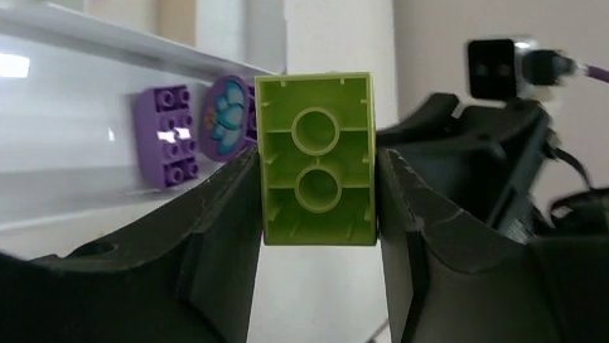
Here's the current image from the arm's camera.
Which of the purple lego at pixel x=167, y=148 or the light green brick at pixel x=313, y=119 does not have the other one to its right, from the camera's view?
Answer: the light green brick
Under the convention that brightness falls off with distance from the lens in a depth image, which object shows up more brightly, the purple lego at pixel x=167, y=148 or the light green brick at pixel x=313, y=119?
Answer: the light green brick
What sign is the purple lego at pixel x=167, y=148's horizontal offset from centre if leftward counts as positive, positive or negative?
Answer: positive
